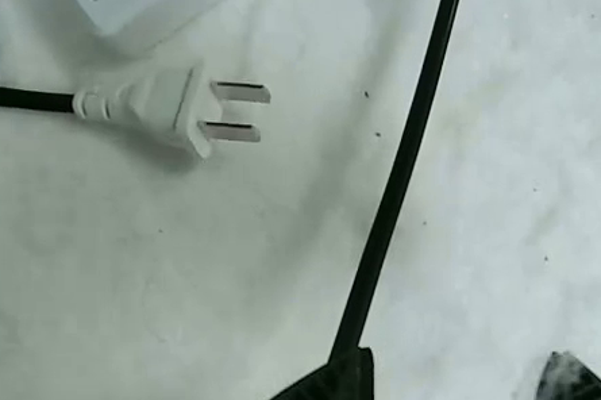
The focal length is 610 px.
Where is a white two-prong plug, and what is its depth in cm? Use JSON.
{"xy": [172, 103], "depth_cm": 17.5}
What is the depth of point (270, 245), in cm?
17.9
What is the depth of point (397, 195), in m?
0.174
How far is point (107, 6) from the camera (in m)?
0.155
